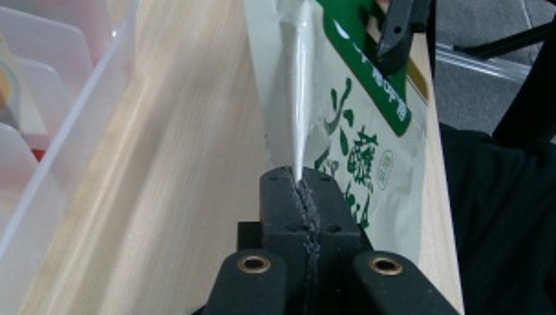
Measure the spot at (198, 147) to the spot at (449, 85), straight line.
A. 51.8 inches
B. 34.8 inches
A
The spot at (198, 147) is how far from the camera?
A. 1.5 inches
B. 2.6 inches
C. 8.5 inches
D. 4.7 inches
C
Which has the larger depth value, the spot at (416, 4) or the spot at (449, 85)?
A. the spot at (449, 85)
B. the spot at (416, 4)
A
